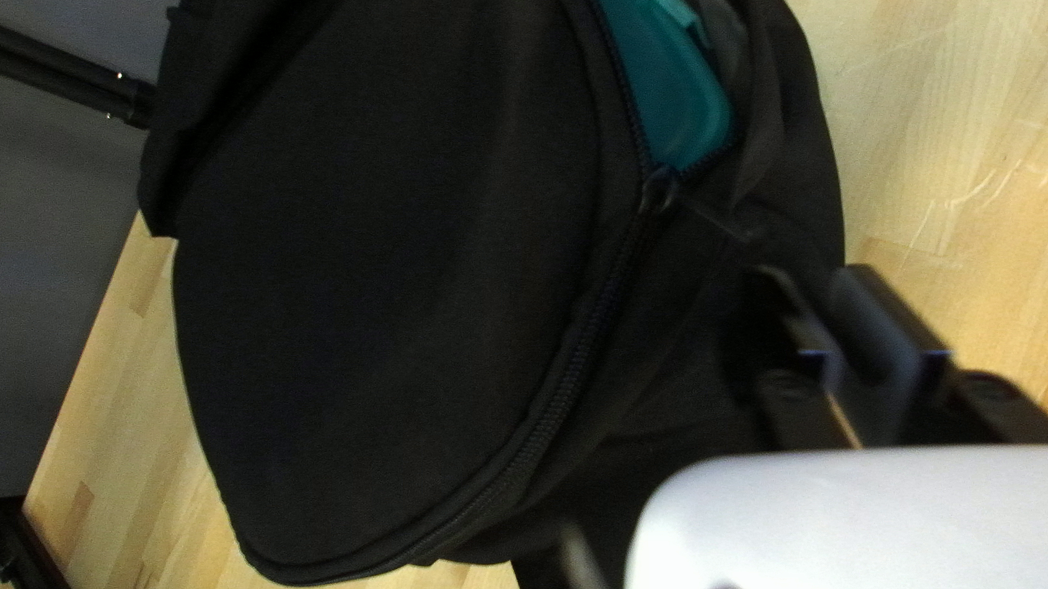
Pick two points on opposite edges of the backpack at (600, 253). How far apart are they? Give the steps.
Real span ≈ 29.4 cm
Endpoints: (176, 253), (843, 253)
Apparent span = 843 − 176 = 667 px
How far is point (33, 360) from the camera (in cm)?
66.5
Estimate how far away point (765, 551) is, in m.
0.07
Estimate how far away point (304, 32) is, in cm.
26.6
